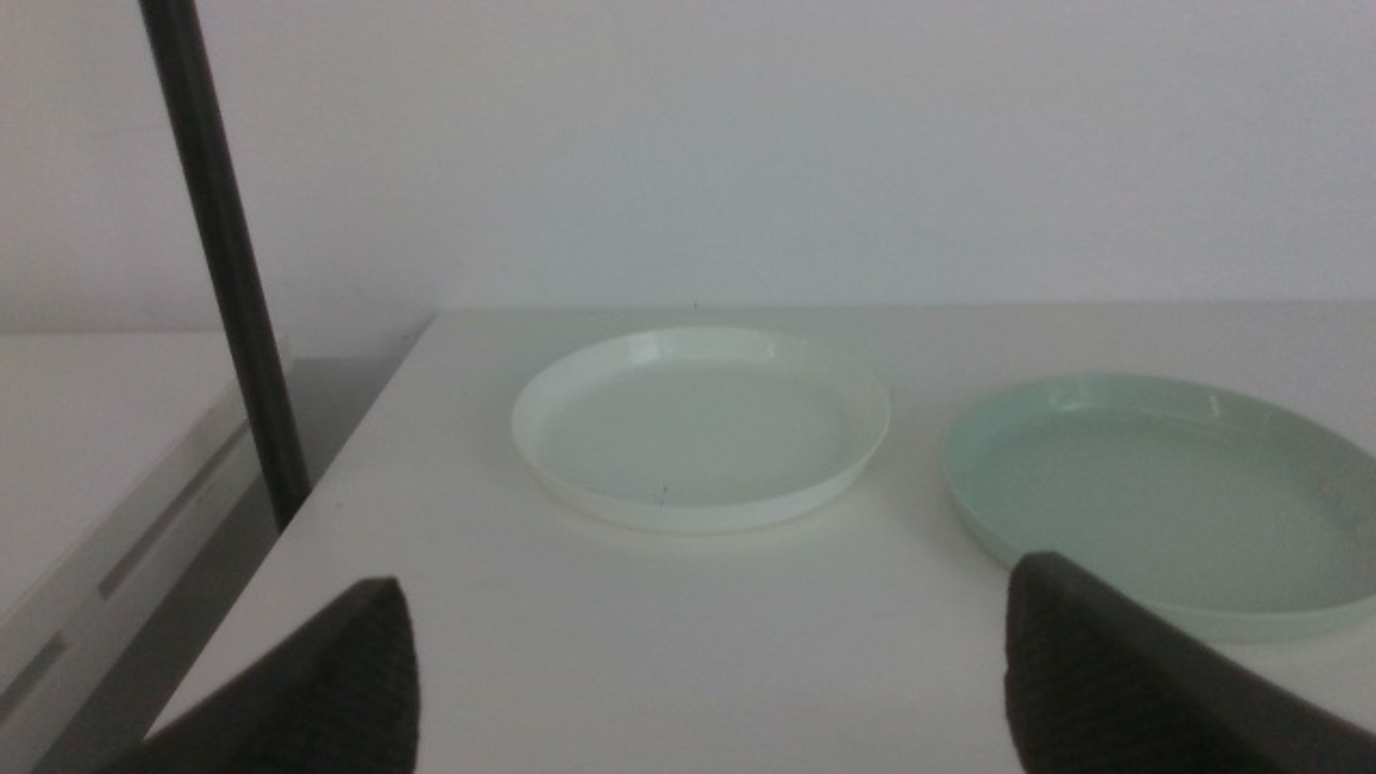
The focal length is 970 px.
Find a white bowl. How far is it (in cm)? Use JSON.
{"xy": [704, 422], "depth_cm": 52.1}
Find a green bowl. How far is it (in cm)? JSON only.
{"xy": [1172, 495], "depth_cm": 45.6}
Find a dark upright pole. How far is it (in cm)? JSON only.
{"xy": [226, 246], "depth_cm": 41.9}
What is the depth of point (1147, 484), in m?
0.463
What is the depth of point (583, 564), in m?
0.416
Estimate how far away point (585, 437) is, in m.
0.508
